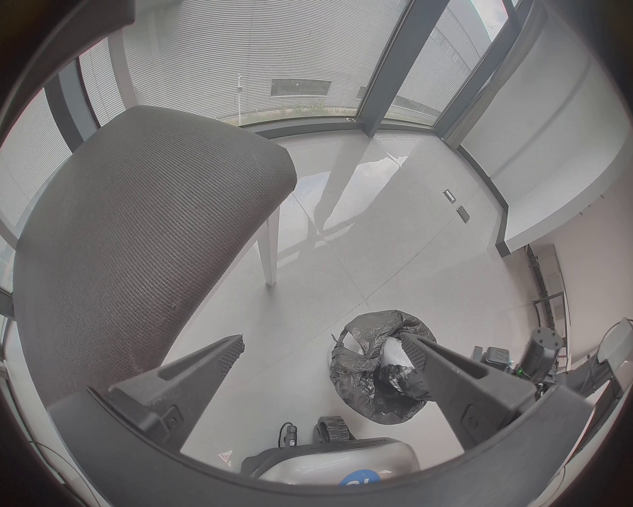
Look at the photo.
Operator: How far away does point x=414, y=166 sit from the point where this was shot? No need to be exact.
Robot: 104 cm
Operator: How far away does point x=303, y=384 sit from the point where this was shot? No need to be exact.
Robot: 42 cm
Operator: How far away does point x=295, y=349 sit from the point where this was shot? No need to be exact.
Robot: 46 cm
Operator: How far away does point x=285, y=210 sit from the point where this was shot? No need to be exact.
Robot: 63 cm
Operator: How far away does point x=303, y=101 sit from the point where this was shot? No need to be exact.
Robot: 74 cm
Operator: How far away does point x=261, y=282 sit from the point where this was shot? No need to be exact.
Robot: 51 cm
